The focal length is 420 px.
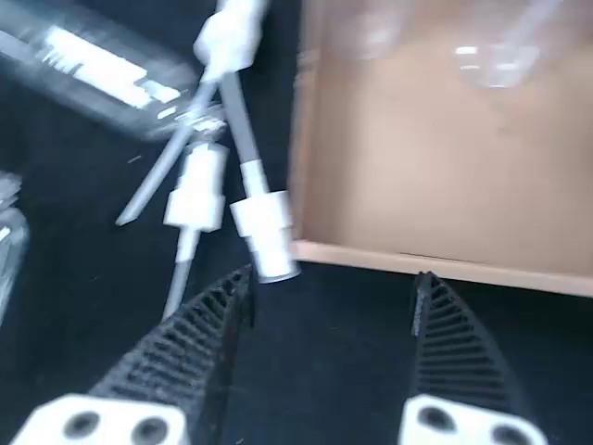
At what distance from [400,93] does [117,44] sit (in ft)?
0.464

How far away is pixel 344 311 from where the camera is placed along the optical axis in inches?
8.22

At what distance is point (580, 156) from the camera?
0.663 ft

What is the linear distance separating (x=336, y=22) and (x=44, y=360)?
0.731ft

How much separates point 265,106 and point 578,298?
0.592 feet

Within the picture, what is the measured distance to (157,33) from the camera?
20.8 centimetres

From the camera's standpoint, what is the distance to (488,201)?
0.205 metres

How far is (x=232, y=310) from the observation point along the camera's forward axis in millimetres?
110

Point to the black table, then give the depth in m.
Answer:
(352, 372), 0.212 m

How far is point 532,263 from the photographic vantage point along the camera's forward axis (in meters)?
0.204

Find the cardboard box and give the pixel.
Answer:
(417, 185)

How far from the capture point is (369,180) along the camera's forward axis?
207mm

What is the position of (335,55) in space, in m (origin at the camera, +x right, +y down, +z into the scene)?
(0.022, -0.080, 0.208)

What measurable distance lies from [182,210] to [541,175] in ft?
0.571

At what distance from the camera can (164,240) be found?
209 millimetres

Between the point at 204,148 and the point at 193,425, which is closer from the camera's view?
the point at 193,425

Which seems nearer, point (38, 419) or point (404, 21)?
point (38, 419)

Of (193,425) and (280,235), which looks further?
(280,235)

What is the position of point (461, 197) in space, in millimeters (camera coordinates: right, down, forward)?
(83, -10, 206)
